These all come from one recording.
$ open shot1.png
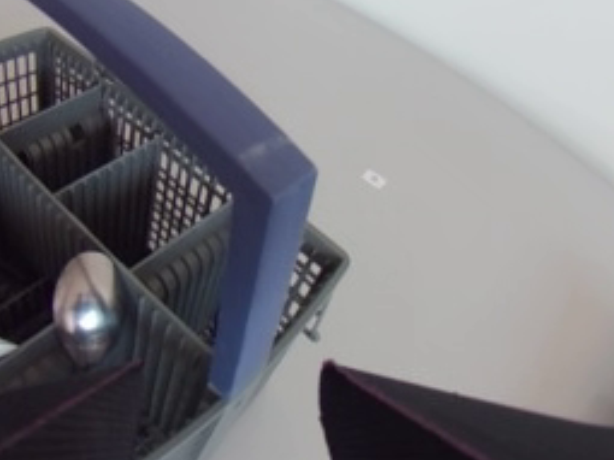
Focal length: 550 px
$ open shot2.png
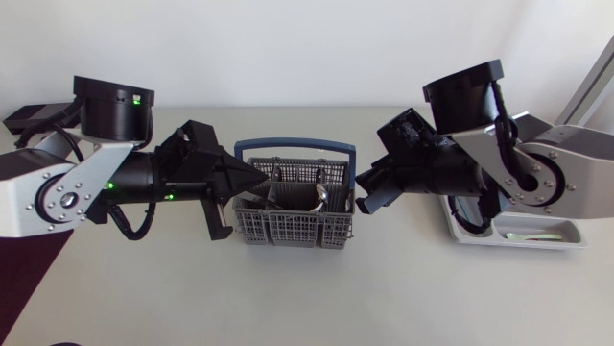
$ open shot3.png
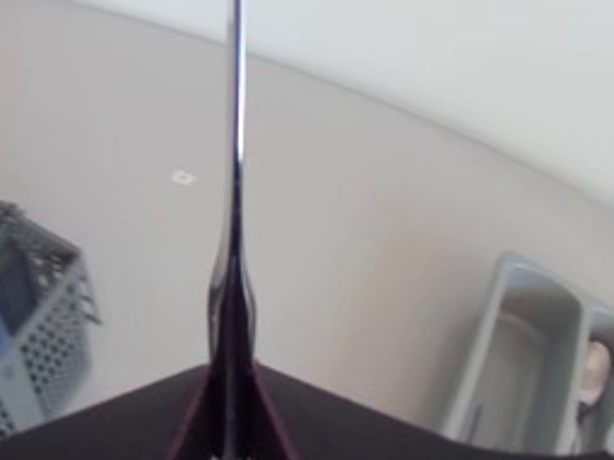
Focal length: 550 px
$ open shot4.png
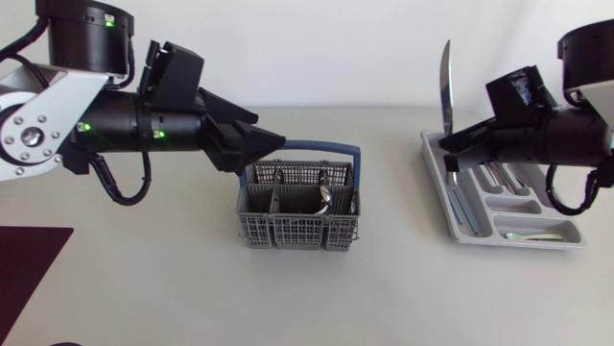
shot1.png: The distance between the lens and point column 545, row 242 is 477mm.
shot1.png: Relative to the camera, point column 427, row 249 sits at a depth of 420mm.
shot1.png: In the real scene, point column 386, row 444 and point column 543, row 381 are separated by 334mm, point to point.
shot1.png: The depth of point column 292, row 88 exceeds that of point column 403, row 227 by 79mm.
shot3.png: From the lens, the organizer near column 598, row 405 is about 403mm away.
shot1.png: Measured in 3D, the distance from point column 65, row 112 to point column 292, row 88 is 287mm.
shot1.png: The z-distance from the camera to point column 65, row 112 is 252mm.
